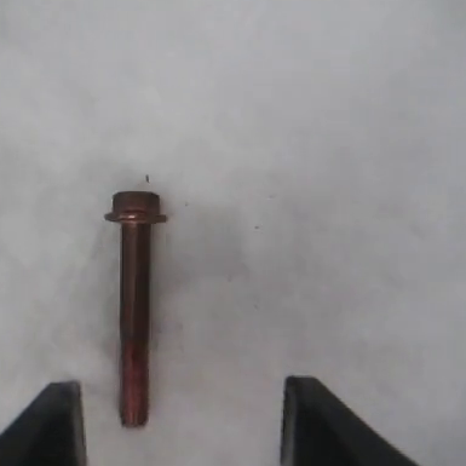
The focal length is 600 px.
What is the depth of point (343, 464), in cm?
8.4
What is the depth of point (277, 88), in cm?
19.7
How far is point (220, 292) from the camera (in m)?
0.191
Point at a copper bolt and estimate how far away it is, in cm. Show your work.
Position in the image: (136, 208)
Endpoints: (136, 191), (136, 426)
Size in the image = 426 - 191 = 235 px
Real size ≈ 7.0 cm
Distance = focal length × real size / size in the image = 600 × 7.0 / 235 = 17.9 cm
